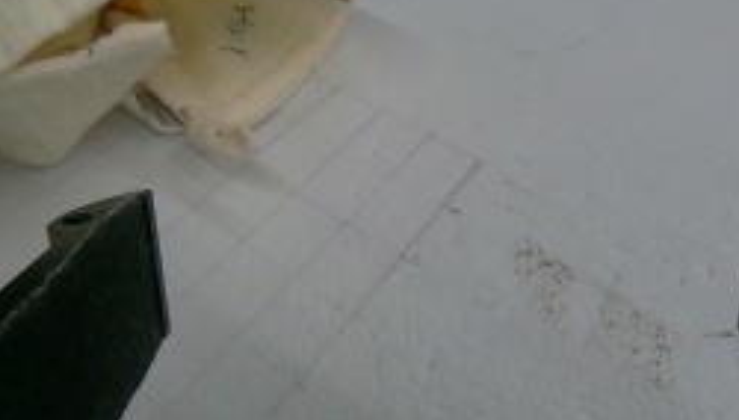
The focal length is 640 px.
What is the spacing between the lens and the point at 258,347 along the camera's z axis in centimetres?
16.4

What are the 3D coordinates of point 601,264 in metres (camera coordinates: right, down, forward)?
(0.068, 0.016, 0.187)

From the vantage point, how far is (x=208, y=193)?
0.195 m

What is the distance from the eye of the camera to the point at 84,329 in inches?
2.96

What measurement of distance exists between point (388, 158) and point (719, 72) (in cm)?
14.5

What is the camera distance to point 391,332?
0.169m

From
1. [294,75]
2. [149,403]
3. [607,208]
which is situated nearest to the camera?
[149,403]

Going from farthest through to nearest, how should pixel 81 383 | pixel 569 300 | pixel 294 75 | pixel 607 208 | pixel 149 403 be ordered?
1. pixel 294 75
2. pixel 607 208
3. pixel 569 300
4. pixel 149 403
5. pixel 81 383

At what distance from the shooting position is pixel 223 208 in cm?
19.2

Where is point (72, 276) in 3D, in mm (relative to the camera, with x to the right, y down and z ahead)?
(-33, 7, 73)

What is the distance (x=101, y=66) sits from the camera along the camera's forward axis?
0.177 metres

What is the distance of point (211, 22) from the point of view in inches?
8.94

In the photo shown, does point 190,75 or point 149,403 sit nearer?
point 149,403

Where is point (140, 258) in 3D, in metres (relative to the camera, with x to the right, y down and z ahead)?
(-0.031, 0.007, 0.089)

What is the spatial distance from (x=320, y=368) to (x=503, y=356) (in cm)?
4.7

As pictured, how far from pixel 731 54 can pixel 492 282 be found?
162 millimetres

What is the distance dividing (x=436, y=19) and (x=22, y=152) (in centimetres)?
16.0

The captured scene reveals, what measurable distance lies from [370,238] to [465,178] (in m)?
0.039

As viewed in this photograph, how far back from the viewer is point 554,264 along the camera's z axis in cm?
18.6

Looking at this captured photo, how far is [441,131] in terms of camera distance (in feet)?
0.717

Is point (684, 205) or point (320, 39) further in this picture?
point (320, 39)

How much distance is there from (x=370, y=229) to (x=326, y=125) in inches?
1.81

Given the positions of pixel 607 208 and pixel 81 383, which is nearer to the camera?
pixel 81 383
